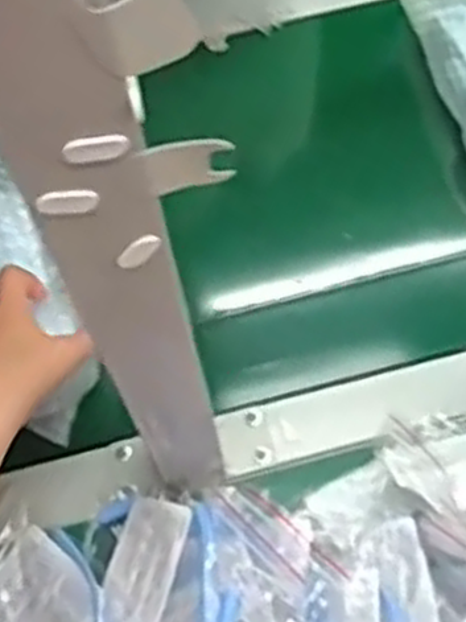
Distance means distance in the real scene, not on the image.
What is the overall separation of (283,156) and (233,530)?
0.493 meters

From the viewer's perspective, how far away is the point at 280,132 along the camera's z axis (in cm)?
95.4

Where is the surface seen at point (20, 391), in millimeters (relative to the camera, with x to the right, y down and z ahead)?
(-113, 41, 522)

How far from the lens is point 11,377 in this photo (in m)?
0.525

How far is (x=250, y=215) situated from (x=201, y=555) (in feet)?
1.612

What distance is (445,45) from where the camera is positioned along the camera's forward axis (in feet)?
2.243

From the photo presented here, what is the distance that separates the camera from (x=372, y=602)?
0.524 m

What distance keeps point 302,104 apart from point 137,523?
505 millimetres

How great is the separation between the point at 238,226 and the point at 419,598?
539mm

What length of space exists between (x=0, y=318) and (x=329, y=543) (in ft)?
0.750

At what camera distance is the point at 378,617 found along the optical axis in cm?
51.8

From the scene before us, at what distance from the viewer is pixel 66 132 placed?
0.825ft

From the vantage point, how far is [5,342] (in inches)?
21.39

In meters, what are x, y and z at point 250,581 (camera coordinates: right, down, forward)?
(0.010, 0.146, 0.548)

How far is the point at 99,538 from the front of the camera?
0.591m

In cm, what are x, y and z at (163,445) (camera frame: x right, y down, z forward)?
(-3.9, 7.4, 55.4)

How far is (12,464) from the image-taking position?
0.624 meters
